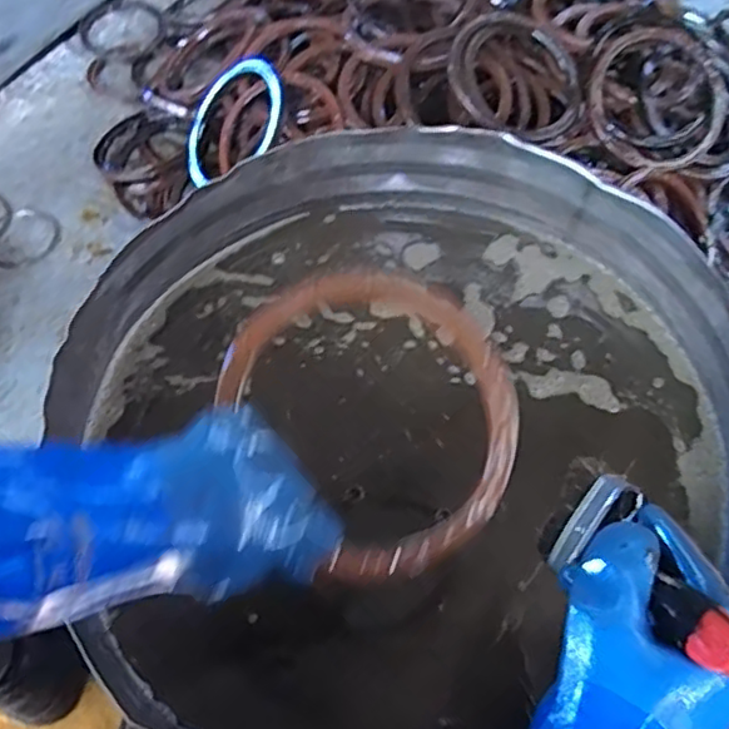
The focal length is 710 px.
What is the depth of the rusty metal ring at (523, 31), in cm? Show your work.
Edges: (447, 77), (579, 78)
True size: about 17.6 cm
Size in pixels = sqrt((579 - 447)^2 + (78 - 77)^2) = 132 px
Depth = focal length * true size / size in pixels = 710 * 17.6 / 132 = 94.7 cm
